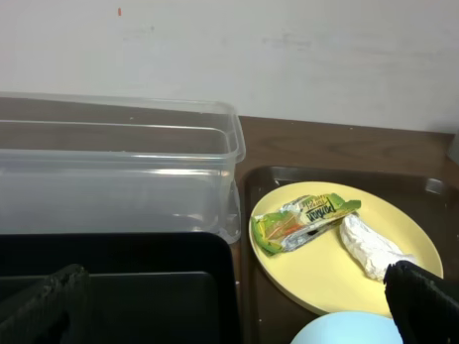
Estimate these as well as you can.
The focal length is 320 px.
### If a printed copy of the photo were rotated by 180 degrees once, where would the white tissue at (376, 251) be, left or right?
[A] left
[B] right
[A] left

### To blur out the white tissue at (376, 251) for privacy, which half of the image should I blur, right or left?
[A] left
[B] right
[B] right

